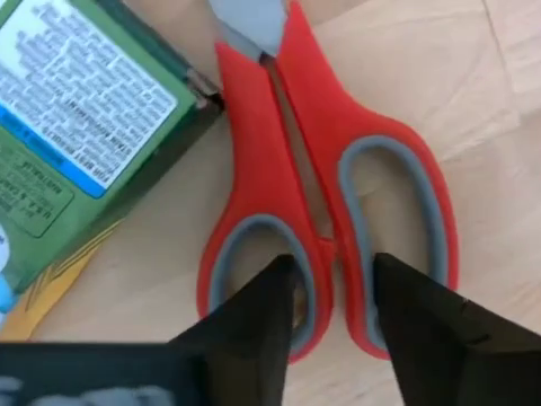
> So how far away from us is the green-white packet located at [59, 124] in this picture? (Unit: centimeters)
7.4 cm
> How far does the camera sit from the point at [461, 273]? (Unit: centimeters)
10.7 cm
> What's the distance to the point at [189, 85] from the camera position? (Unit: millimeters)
74 mm
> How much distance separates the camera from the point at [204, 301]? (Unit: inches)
4.2 in
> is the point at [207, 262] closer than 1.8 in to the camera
no
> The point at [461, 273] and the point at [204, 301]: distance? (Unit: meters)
0.077 m
